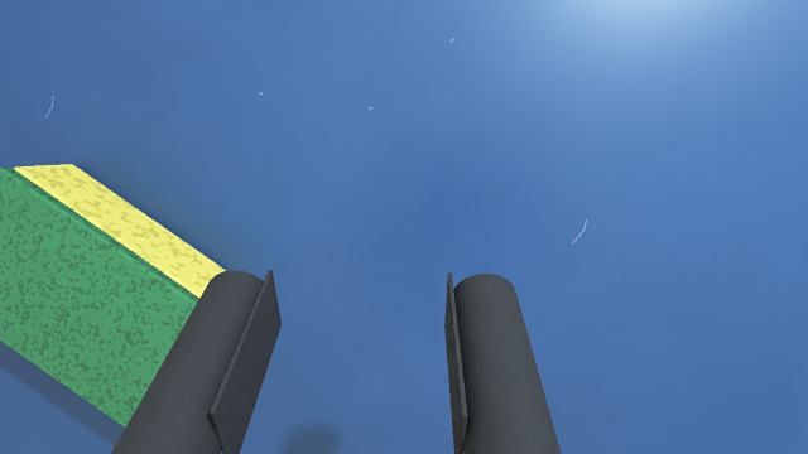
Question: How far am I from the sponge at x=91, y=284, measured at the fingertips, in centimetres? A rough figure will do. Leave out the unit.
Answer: 14

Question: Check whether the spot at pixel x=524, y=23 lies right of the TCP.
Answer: Yes.

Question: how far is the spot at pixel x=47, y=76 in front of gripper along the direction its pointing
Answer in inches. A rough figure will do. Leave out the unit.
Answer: 5

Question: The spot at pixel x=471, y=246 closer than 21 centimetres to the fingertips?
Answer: Yes.

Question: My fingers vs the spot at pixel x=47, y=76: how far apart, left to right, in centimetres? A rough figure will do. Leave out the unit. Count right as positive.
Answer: -15

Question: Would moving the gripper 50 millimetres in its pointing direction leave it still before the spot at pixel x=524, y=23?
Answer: Yes.

